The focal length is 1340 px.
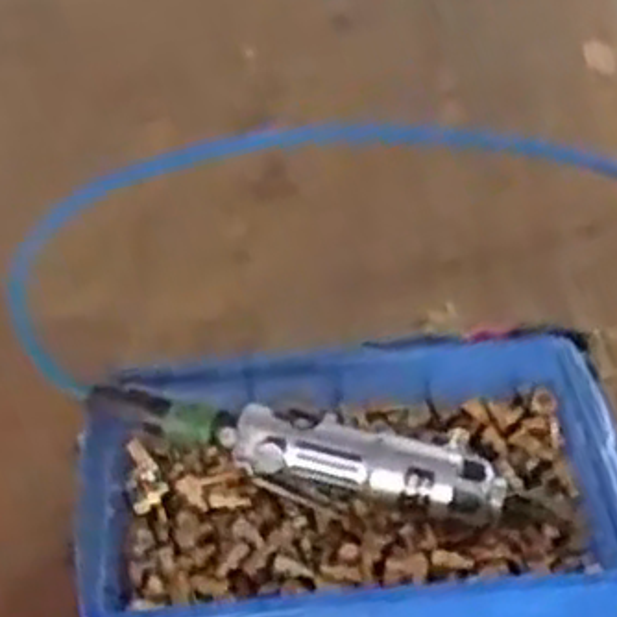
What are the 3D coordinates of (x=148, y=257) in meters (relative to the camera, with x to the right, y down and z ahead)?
(-0.115, -0.036, 0.979)

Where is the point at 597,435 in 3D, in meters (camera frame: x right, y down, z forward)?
(0.168, 0.073, 0.768)

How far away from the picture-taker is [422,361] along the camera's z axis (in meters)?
0.80

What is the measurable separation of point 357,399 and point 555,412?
12.0 cm

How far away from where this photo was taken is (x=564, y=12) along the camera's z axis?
1.32 metres

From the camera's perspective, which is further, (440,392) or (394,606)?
(440,392)

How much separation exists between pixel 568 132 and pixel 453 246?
0.747 feet

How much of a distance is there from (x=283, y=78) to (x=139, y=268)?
38.3 centimetres

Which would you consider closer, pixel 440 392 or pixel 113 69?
pixel 440 392

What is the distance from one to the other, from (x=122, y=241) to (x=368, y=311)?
0.638 ft

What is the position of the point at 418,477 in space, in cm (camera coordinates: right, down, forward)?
(5.9, 9.1, 71.6)

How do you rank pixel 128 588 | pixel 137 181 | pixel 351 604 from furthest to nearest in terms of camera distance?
pixel 137 181
pixel 128 588
pixel 351 604

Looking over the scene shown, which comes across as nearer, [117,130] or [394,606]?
[394,606]

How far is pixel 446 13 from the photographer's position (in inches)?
49.11

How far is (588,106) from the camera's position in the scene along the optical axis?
119.2 cm

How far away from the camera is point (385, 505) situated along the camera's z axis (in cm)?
75.4

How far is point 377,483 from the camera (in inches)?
28.81

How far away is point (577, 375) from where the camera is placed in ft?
2.62

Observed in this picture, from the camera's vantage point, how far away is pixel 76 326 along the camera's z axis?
95.4 cm

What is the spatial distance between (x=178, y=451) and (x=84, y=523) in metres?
0.07

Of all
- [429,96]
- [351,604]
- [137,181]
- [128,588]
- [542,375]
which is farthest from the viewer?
[429,96]

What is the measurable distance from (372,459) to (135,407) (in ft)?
0.45

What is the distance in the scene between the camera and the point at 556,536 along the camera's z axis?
738 millimetres
